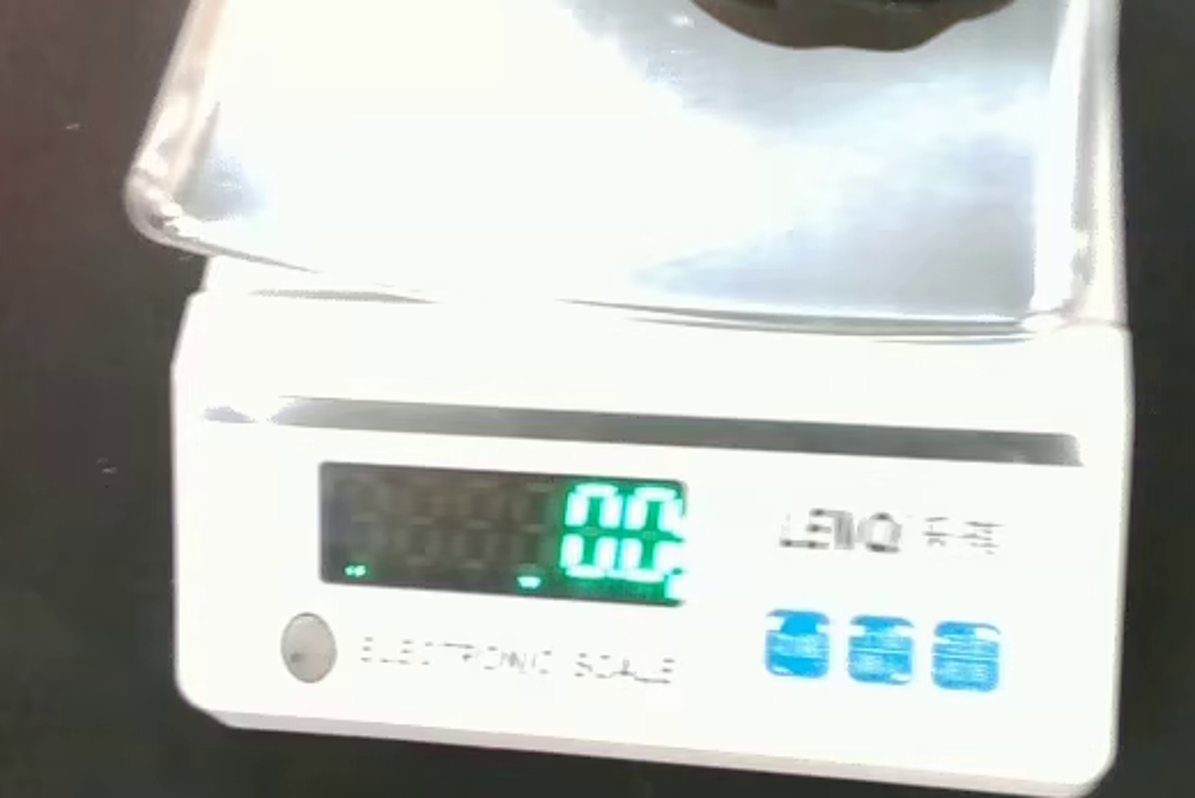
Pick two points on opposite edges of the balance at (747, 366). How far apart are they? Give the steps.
Real size ≈ 18.9 cm
Opposite edges: (173, 366), (1129, 366)
Size in the image = 1129 − 173 = 956 px
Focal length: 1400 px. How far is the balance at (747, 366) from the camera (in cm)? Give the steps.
Distance = focal length × real size ÷ size in the image = 1400 × 18.9 ÷ 956 = 27.7 cm
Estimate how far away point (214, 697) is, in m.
0.294
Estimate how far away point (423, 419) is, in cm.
28.2
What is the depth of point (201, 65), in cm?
30.2
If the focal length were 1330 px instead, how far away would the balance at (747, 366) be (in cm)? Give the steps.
Distance = focal length × real size ÷ size in the image = 1330 × 18.9 ÷ 956 = 26.3 cm
